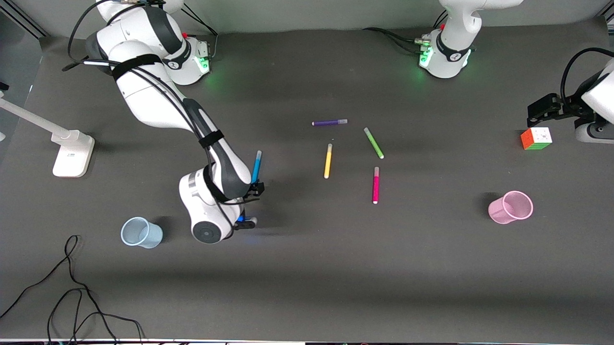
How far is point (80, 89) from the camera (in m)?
1.287
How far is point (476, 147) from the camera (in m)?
1.116
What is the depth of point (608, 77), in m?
0.434
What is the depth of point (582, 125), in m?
0.610
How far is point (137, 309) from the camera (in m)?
0.978
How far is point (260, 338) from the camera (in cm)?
93.9
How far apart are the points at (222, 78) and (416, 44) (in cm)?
80.2
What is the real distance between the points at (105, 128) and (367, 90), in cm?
102.7
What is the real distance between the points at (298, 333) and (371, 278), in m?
0.276
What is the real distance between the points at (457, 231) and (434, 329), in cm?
31.0
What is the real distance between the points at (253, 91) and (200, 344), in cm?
90.1
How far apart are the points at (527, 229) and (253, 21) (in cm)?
127.8
